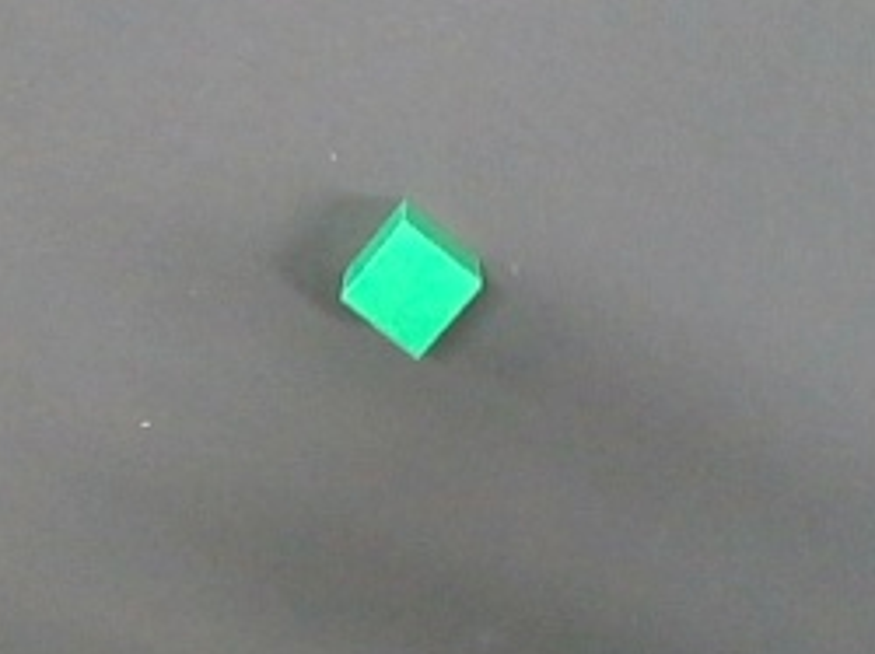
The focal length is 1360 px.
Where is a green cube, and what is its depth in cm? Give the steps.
Position in the image: (414, 274)
Edge pixels: (376, 325), (449, 236)
Size in pixels = √((449 - 376)² + (325 - 236)²) = 115 px
Actual size ≈ 4.0 cm
Depth = focal length × actual size / size in pixels = 1360 × 4.0 / 115 = 47.3 cm
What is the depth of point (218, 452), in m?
0.525
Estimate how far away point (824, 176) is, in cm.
47.3
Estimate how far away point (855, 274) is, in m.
0.484
